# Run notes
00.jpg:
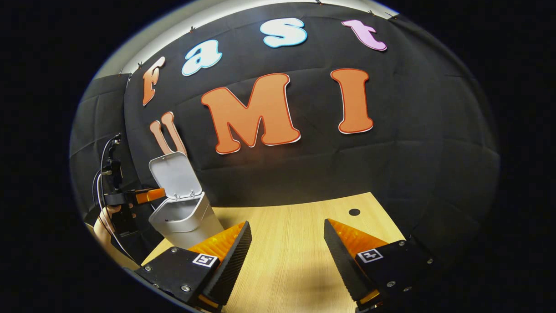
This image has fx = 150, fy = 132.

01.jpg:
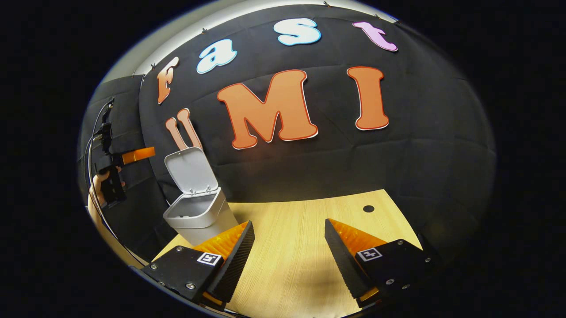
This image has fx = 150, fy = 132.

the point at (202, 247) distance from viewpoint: 80 mm
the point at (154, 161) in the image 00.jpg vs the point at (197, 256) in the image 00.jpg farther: The point at (154, 161) in the image 00.jpg
